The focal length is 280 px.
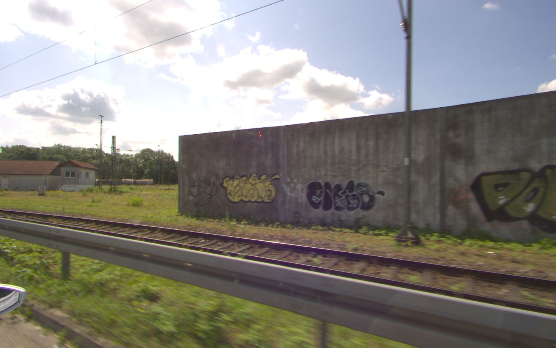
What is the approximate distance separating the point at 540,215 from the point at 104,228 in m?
14.3

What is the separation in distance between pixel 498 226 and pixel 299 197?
21.6ft

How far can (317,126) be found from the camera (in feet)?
37.7

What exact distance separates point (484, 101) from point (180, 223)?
11700 millimetres

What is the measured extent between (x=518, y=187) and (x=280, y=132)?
827 cm

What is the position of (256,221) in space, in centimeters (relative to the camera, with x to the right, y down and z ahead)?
(-97, 177, 1242)

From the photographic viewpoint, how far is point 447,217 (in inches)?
358

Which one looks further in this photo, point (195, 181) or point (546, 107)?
point (195, 181)

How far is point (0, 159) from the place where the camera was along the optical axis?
2454 inches

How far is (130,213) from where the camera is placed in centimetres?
1528

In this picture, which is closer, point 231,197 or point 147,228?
point 147,228

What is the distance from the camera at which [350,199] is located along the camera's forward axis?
10704 mm

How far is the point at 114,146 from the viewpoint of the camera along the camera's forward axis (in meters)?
46.0

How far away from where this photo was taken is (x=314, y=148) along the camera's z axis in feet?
37.8

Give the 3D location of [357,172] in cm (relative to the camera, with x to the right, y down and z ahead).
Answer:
(297, -24, 1061)

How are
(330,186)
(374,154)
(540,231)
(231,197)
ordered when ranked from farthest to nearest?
(231,197) → (330,186) → (374,154) → (540,231)

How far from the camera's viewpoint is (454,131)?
9006 mm

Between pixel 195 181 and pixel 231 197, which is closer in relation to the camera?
pixel 231 197

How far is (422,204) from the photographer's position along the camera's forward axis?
374 inches

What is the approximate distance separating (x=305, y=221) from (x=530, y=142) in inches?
292

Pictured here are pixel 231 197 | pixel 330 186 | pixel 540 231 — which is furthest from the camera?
pixel 231 197

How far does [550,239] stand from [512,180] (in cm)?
170

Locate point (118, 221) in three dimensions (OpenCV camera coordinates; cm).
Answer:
(-679, 174, 1207)
